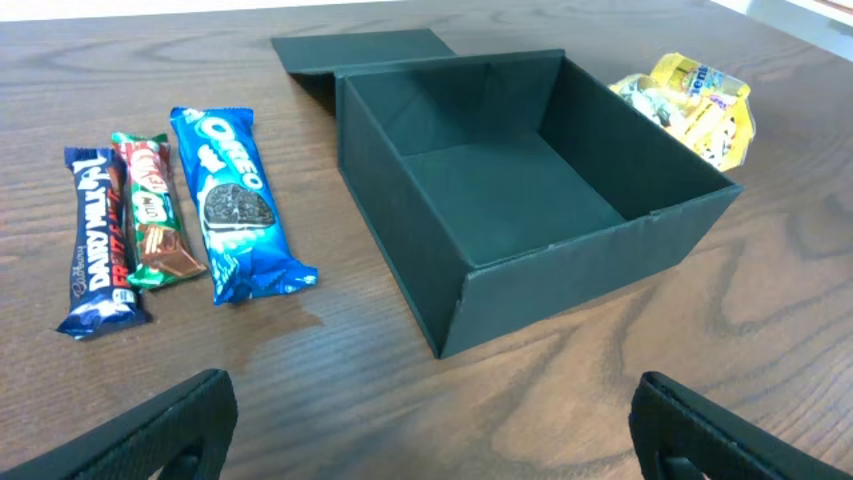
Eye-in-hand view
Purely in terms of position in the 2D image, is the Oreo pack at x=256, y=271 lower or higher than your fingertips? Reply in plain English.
In the 2D image, the Oreo pack at x=256, y=271 appears higher than the fingertips.
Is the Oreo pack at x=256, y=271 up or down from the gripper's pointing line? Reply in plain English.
It's down.
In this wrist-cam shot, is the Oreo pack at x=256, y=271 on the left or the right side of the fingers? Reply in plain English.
Pretty sure it's left.
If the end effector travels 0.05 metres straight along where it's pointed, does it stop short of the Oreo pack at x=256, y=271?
Yep
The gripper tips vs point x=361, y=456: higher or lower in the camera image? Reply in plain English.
The gripper tips are higher in the camera image.
